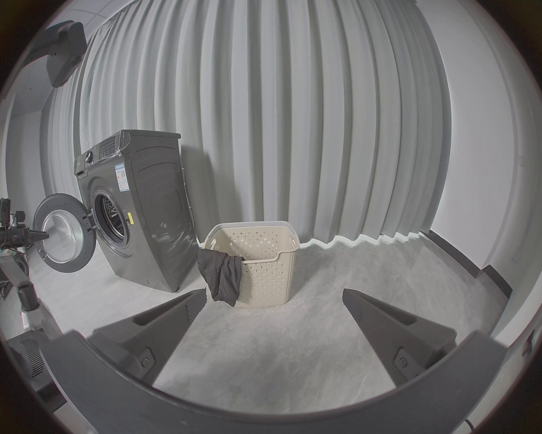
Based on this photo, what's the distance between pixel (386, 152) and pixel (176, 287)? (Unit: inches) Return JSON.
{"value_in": 64.8}

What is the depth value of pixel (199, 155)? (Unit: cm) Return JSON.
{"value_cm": 92.0}

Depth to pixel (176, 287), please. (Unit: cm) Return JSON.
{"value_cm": 69.3}

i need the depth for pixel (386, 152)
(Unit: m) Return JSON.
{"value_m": 0.843}

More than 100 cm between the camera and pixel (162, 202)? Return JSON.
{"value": false}

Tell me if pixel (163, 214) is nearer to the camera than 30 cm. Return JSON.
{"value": false}

